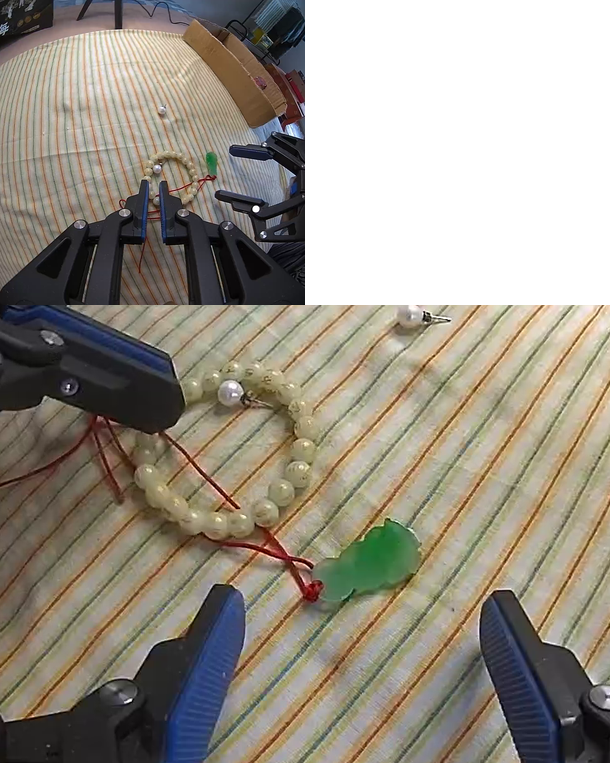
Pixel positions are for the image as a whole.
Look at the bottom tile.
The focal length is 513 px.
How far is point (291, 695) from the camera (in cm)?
12.1
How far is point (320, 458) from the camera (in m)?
0.15
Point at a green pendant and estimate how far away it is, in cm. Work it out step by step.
Pixel: (370, 563)
Edges: (319, 604), (416, 535)
Apparent size = sqrt((416 - 319)^2 + (604 - 535)^2) = 119 px
Physical size ≈ 3.2 cm
Distance = focal length * physical size / apparent size = 513 * 3.2 / 119 = 13.8 cm
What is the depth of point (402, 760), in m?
0.11
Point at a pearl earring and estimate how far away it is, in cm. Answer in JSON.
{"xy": [231, 391], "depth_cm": 16.1}
